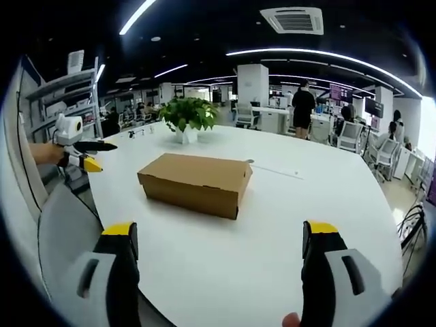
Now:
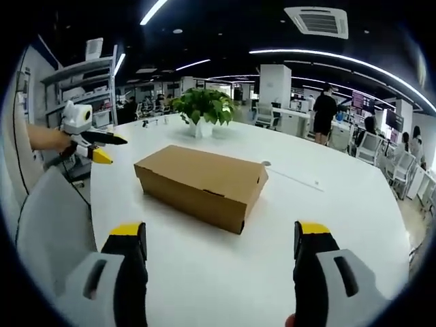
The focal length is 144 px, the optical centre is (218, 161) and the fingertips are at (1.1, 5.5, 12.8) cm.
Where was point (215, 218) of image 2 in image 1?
[213, 208]
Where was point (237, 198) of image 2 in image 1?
[230, 189]
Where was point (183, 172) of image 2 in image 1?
[183, 174]
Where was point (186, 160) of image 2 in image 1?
[182, 165]
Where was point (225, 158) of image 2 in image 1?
[213, 160]
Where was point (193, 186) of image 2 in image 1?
[193, 184]
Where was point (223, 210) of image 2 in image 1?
[219, 200]
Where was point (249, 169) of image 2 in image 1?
[236, 166]
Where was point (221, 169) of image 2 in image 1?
[214, 169]
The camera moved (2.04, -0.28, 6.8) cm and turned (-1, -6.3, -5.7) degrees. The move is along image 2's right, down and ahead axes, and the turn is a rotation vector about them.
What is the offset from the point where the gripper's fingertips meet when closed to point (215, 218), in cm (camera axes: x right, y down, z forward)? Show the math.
Same point in image 1: (213, 208)
Lens distortion: small
Without the rotation = (213, 208) rotated by (1, 6.3, 5.7) degrees = (224, 205)
Shift in y = 205 - 218 = -13 px
Pixels from centre = 205 - 161 = 44 px
Depth = (focal length × move down - pixels from centre × move ahead) / shift = (144 × (-0.28) - 44 × 6.8) / (-13) = (-40.32 - 299.2) / (-13) = -339.52 / (-13) = 26.1 cm
Right of the camera ≈ -0.5 cm
Down from the camera ≈ 11.0 cm
From the fingertips = (right, down, depth) - fingertips = (-0.5, 11.0, 26.1) - (1.1, 5.5, 12.8) = (-1.6, 5.5, 13.3) cm
If I closed now, would that point be between the fingertips? no
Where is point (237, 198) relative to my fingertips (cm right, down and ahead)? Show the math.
Same point in image 1: (230, 189)
Lens distortion: small
Without the rotation = (230, 189) rotated by (1, 6.3, 5.7) degrees = (243, 189)
Shift in y = 189 - 198 = -9 px, too small to triangulate
Depth by eye ≈ 22.9 cm
Right of the camera ≈ 3.2 cm
Down from the camera ≈ 6.1 cm
From the fingertips = (right, down, depth) - fingertips = (3.2, 6.1, 22.9) - (1.1, 5.5, 12.8) = (2.1, 0.6, 10.1) cm
If I closed now, would that point be between the fingertips? no
